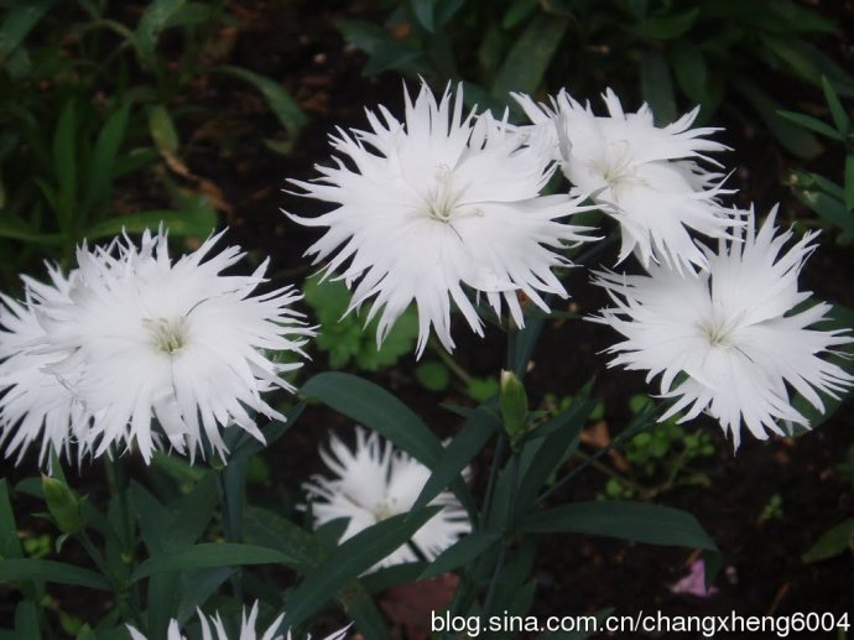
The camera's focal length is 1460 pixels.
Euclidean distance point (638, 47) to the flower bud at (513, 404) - 16.5 centimeters
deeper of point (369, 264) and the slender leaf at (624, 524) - the slender leaf at (624, 524)
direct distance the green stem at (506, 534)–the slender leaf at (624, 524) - 2.0 centimeters
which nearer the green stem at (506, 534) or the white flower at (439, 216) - the white flower
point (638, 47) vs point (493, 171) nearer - point (493, 171)
